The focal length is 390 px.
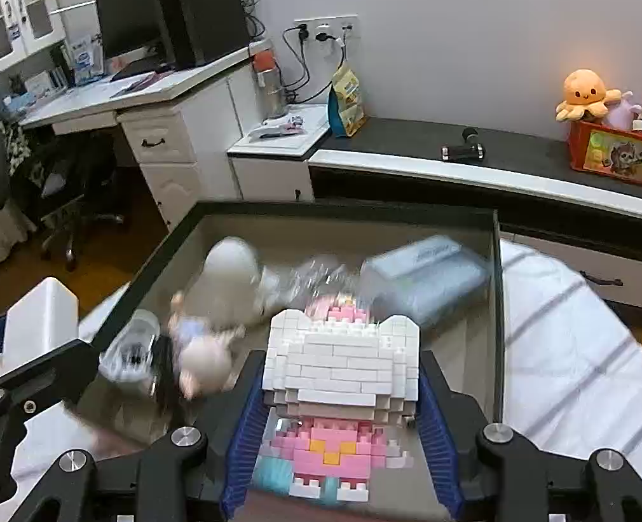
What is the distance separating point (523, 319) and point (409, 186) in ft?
2.895

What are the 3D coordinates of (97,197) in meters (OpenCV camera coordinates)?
(-1.159, -0.327, 1.779)

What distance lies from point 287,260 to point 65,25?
8.122ft

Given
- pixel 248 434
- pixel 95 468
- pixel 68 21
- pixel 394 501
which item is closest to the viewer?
pixel 95 468

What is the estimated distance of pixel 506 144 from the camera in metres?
1.106

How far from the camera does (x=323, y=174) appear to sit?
1.219m

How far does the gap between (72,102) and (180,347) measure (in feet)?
5.621

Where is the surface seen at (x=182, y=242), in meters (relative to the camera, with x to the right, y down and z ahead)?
(-0.132, -0.018, 0.357)

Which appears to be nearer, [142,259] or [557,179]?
[557,179]

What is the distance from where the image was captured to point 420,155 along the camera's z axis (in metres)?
1.111

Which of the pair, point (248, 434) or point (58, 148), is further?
point (58, 148)

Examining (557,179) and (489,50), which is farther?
(489,50)

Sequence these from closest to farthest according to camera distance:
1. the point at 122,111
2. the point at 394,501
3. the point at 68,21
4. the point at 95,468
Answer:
1. the point at 95,468
2. the point at 394,501
3. the point at 122,111
4. the point at 68,21

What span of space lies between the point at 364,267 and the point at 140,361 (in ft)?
0.581

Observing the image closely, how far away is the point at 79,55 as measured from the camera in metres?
1.735

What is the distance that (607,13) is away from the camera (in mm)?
756

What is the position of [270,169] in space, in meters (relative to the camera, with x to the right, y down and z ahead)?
(-0.167, -0.299, 1.259)

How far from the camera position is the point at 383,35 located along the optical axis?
45.73 inches

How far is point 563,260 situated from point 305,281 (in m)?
0.974

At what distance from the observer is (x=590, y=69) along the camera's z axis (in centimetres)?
90.4

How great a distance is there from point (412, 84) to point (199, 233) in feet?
3.673

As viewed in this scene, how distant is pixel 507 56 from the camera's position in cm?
102.0

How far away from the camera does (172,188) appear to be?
4.266 feet
